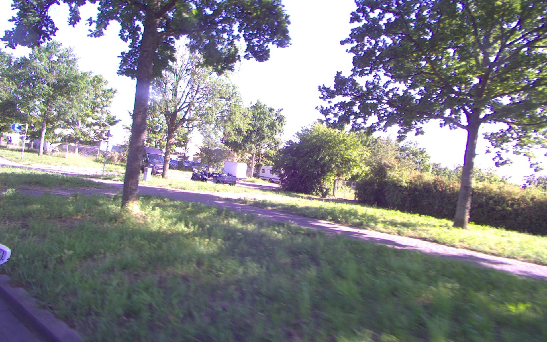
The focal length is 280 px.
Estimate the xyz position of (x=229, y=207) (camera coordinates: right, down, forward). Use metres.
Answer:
(-1.54, 0.94, 9.48)

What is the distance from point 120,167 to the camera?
27673 millimetres

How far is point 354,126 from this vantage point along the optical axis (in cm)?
1197

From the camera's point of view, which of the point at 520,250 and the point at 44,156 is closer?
the point at 520,250

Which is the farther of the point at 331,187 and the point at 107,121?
the point at 107,121

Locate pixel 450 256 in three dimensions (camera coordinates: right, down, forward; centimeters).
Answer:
(375, 160, 599)

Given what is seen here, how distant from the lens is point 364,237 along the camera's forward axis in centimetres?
712

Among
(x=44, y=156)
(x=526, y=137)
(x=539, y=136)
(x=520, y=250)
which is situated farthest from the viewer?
(x=44, y=156)

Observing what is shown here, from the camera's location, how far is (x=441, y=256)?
5.66 metres

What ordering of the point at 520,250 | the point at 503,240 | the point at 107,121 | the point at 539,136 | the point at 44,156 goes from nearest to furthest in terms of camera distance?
the point at 520,250 → the point at 503,240 → the point at 539,136 → the point at 44,156 → the point at 107,121

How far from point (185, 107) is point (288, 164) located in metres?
8.22

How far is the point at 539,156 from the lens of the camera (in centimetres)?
1020

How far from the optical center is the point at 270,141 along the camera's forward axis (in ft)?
162

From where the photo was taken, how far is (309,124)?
22.1 meters

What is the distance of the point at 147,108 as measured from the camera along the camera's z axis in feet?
19.7

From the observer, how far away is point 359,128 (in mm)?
10922

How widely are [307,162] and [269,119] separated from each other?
20.4 meters

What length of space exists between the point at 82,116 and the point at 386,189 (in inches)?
1269

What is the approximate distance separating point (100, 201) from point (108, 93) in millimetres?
32281

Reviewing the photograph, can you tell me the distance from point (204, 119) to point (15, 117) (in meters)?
32.2

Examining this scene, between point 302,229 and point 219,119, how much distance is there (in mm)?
13575

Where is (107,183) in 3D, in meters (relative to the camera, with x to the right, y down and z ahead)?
(-7.60, 0.23, 12.76)

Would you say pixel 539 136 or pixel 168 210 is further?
pixel 539 136
